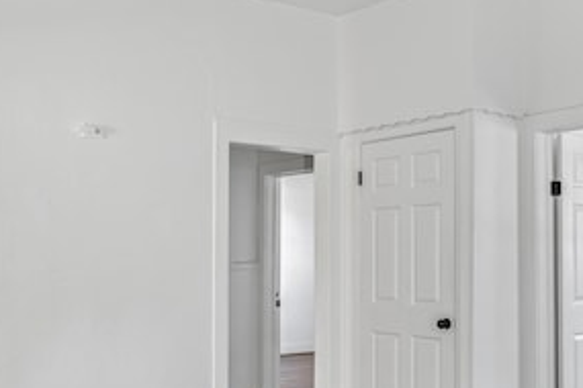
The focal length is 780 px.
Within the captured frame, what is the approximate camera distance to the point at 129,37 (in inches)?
180

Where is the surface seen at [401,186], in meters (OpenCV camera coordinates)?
(0.69, -0.04, 4.86)

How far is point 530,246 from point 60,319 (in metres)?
2.68

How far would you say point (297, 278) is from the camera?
1099 centimetres

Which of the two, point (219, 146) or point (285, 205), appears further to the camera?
point (285, 205)

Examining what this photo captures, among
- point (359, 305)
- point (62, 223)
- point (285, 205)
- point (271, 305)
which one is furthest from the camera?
point (285, 205)

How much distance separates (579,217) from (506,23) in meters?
1.25

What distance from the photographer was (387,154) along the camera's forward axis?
4.98 metres

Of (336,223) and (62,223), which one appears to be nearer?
(62,223)

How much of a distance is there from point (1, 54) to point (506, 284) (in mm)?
3004

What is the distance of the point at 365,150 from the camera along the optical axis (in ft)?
16.9

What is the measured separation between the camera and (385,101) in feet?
16.4

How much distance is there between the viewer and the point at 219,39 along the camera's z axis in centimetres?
489

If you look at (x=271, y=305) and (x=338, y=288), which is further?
(x=271, y=305)

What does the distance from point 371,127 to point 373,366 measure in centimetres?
154

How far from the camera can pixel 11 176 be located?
413 cm

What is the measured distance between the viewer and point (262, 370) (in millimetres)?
6957

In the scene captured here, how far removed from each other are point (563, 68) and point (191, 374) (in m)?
2.82

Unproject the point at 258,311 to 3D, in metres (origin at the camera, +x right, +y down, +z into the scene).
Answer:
(-0.29, 1.06, 7.02)

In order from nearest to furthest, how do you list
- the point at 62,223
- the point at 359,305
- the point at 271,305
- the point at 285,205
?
the point at 62,223 → the point at 359,305 → the point at 271,305 → the point at 285,205

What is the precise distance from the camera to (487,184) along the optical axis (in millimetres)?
4489

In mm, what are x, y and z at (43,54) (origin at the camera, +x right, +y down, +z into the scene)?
(-1272, -716, 4293)

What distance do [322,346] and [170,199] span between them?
1450mm
